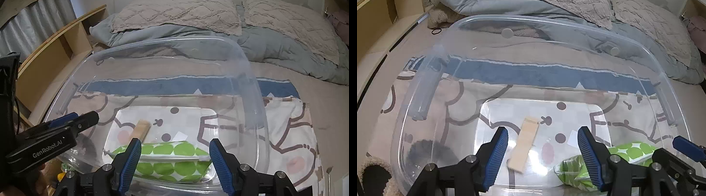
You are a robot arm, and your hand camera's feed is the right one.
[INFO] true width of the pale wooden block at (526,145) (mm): 33
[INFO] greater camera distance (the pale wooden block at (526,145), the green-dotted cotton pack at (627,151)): pale wooden block
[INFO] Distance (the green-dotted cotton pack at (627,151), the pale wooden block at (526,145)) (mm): 193
